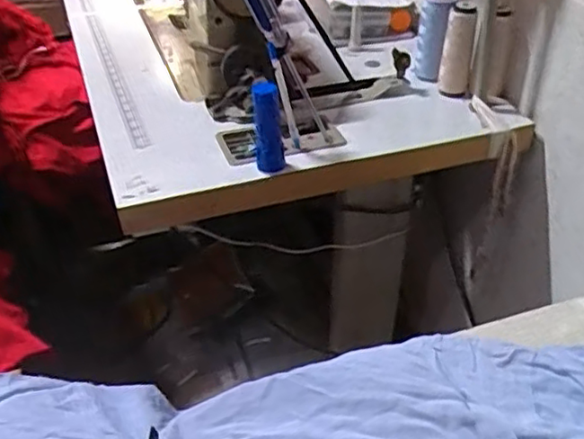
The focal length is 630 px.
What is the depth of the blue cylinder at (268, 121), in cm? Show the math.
Endpoints: (262, 79), (272, 174)
Real size ≈ 10.7 cm
Size in the image = √((272 − 262)² + (174 − 79)²) = 96 px
Distance from the camera = focal length × real size ÷ size in the image = 630 × 10.7 ÷ 96 = 70.2 cm
